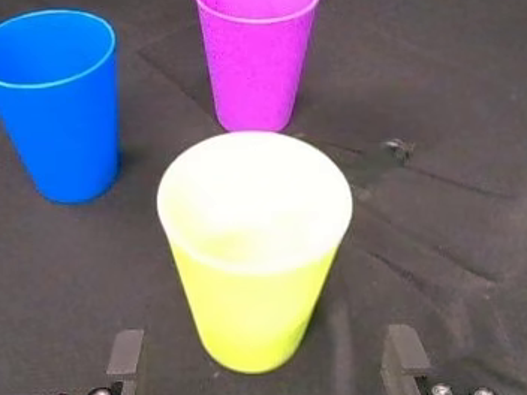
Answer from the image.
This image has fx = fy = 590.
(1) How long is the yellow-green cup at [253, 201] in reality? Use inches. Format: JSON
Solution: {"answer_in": 3.3}
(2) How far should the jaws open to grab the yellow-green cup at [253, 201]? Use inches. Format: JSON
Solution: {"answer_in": 2.3}
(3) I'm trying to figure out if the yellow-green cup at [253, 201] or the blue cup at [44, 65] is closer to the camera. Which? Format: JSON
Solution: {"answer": "yellow-green cup"}
